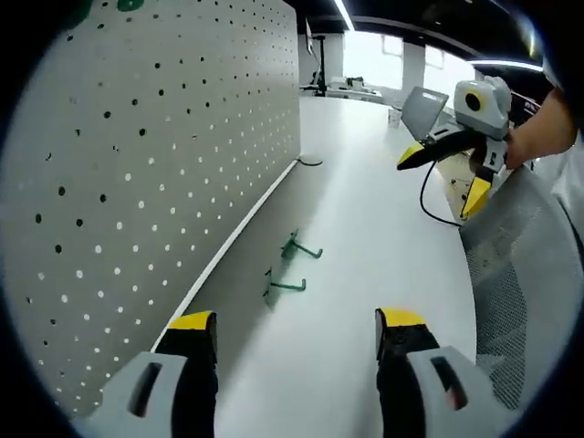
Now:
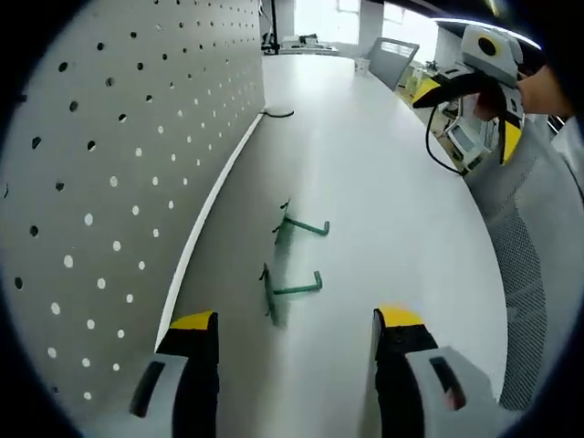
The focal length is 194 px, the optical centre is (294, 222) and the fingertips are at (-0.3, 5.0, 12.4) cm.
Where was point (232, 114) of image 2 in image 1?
[261, 153]
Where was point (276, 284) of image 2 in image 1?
[274, 280]
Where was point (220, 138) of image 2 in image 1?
[247, 173]
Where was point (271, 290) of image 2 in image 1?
[270, 282]
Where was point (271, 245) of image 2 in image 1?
[278, 256]
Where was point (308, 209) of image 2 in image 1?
[311, 238]
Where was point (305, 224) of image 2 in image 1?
[304, 247]
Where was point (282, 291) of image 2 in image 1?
[277, 284]
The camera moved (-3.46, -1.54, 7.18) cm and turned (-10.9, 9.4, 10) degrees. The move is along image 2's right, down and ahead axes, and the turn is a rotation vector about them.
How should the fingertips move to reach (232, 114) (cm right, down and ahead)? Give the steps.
Same point in image 1: (261, 153)
Lens distortion: too large to triangulate
Depth ≈ 20.4 cm
Right of the camera ≈ -7.7 cm
Down from the camera ≈ -13.5 cm
From the fingertips = (right, down, depth) - fingertips = (-7.7, -13.5, 20.4) - (-0.3, 5.0, 12.4) = (-7.4, -18.5, 8.0) cm
Is that point where the fingertips would close? no
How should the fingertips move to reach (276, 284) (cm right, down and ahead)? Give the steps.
Same point in image 1: (274, 280)
Lens distortion: small
Without the rotation = (274, 280) rotated by (10.9, -9.4, -10) degrees = (250, 248)
Disparity in y = 248 - 284 = -36 px
Pixels from centre = 248 - 222 = 26 px
Depth = (focal length × move down - pixels from centre × move ahead) / disparity = (194 × (-1.54) - 26 × 7.18) / (-36) = (-298.76 - 186.68) / (-36) = -485.44 / (-36) = 13.5 cm
Right of the camera = (x - centre x) × depth / focal length = (276 - 294) × 13.5 / 194 = -1.3 cm
Down from the camera = (y - centre y) × depth / focal length = (284 - 222) × 13.5 / 194 = 4.3 cm
From the fingertips = (right, down, depth) - fingertips = (-1.3, 4.3, 13.5) - (-0.3, 5.0, 12.4) = (-1.0, -0.7, 1.1) cm
Is that point where the fingertips would close? maybe
